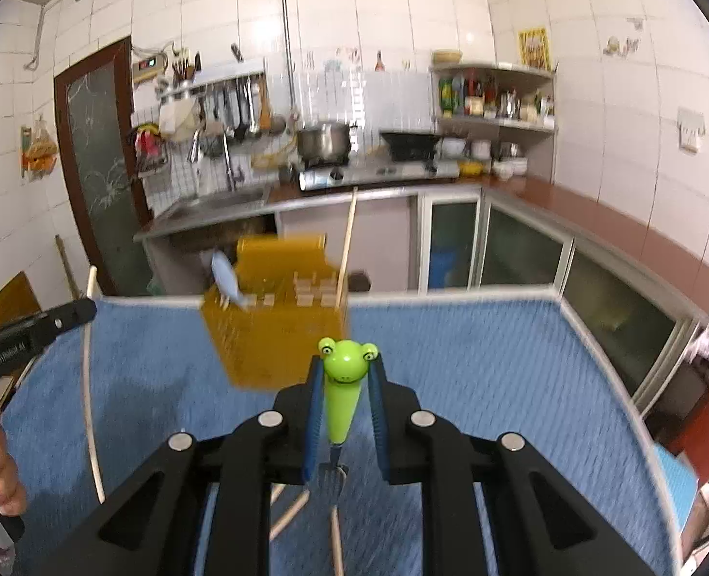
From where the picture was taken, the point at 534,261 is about 40.1 inches away.
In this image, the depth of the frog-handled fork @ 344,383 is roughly 4.6 inches.
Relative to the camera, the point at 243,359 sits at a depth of 12.5 inches.
